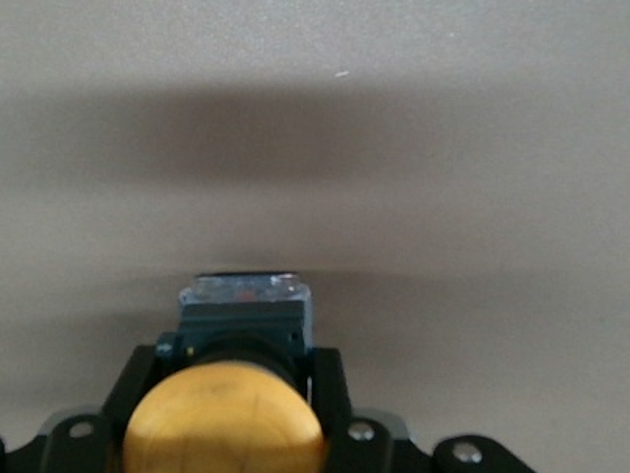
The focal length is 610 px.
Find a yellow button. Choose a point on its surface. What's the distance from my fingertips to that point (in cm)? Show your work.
Where the fingertips would meet: at (240, 384), depth ≈ 16.4 cm
Yellow button: at (222, 442), depth ≈ 11.0 cm
Forward = object depth - fingertip depth = 11.0 - 16.4 = -5.4 cm
Right of the fingertips ≈ 0.0 cm
Down from the fingertips ≈ -0.9 cm
Distance = √(forward² + right² + down²) = √((-5.4)² + 0.0² + (-0.9)²) = 5.5 cm
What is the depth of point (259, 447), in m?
0.110
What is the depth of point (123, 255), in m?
0.190
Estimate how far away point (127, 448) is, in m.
0.115
